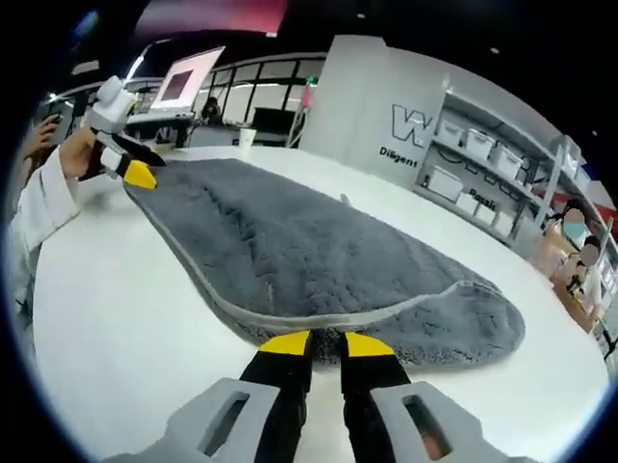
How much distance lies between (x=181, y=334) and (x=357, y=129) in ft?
9.429

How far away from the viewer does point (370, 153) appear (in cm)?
251.4

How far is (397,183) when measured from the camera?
8.141 ft

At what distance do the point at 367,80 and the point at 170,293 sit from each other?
3.061 meters

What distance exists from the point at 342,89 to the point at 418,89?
3.437ft

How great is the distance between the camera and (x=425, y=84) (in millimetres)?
1811

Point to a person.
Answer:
(571, 252)

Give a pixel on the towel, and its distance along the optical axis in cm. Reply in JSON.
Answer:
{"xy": [320, 241], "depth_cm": 23.1}

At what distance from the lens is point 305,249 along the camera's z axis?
21.2cm

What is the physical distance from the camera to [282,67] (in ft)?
9.922

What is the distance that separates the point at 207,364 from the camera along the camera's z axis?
0.089 metres

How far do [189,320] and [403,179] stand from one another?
2734 millimetres

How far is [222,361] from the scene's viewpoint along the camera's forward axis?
0.309 feet

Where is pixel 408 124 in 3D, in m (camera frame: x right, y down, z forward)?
(1.147, -1.495, 2.157)

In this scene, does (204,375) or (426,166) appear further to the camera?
(426,166)

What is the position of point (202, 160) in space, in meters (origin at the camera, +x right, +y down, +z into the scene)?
(-0.307, -0.209, 0.442)

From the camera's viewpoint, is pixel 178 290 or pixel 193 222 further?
pixel 193 222

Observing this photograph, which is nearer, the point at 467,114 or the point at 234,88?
the point at 467,114

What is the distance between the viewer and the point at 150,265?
0.131 meters
